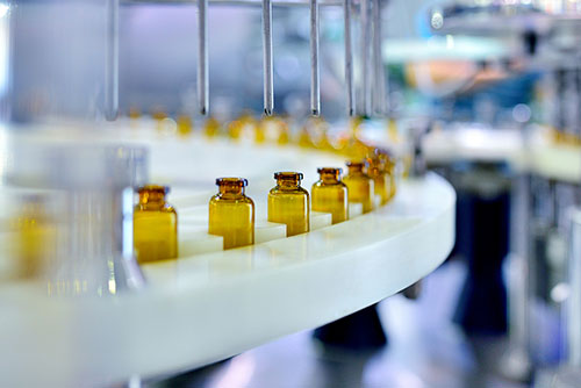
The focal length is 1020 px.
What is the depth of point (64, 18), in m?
0.44
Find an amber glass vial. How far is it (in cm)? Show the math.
Location: (155, 225)
Edge pixels: (152, 185), (156, 260)
Size in the image = √((156 - 152)² + (260 - 185)²) = 75 px
Real size ≈ 4.2 cm
Distance = focal length · real size / size in the image = 1020 · 4.2 / 75 = 57.1 cm
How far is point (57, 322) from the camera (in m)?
0.46
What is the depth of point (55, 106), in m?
0.44
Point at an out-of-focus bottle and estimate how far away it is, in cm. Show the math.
Location: (33, 238)
Edge pixels: (31, 279), (34, 195)
Size in the image = √((34 - 31)² + (279 - 195)²) = 84 px
Real size ≈ 4.0 cm
Distance = focal length · real size / size in the image = 1020 · 4.0 / 84 = 48.6 cm
